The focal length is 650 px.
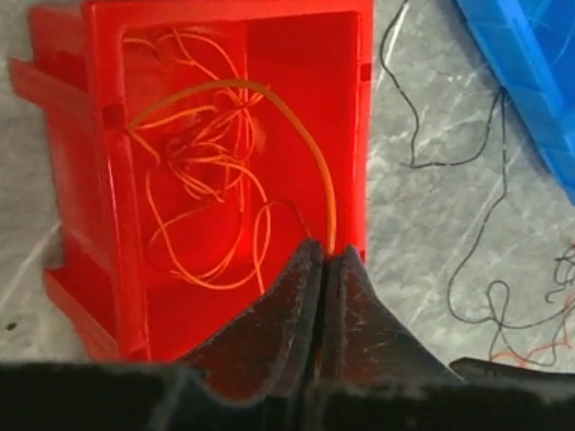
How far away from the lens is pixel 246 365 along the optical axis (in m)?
0.081

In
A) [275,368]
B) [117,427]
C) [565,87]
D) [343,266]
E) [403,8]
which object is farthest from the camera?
[565,87]

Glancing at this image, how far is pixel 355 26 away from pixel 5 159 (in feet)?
0.489

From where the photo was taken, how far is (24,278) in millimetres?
290

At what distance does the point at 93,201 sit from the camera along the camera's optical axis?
23.6cm

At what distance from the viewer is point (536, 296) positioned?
642 mm

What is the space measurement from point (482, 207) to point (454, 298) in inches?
3.11

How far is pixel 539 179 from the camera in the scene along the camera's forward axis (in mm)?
569

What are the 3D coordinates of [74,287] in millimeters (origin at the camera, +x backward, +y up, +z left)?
(-277, -29, 86)

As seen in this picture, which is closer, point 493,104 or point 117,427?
point 117,427

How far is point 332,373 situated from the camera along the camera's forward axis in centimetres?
7.8

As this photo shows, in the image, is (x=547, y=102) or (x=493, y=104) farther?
(x=493, y=104)

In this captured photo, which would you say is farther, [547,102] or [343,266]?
[547,102]

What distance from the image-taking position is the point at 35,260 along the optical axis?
290mm

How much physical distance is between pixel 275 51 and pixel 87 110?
116 millimetres

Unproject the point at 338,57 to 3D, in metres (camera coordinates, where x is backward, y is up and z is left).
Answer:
(-0.271, 0.067, -0.022)

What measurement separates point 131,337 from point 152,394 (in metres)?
0.209

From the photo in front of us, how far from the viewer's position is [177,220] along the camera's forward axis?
0.324 m

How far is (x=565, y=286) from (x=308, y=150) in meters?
0.488

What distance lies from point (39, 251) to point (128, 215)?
0.089 metres

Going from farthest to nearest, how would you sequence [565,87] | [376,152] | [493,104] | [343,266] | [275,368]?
[493,104]
[565,87]
[376,152]
[343,266]
[275,368]

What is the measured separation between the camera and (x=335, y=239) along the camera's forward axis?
0.300m

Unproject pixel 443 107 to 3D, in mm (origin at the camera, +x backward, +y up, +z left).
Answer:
(-442, 76, -110)
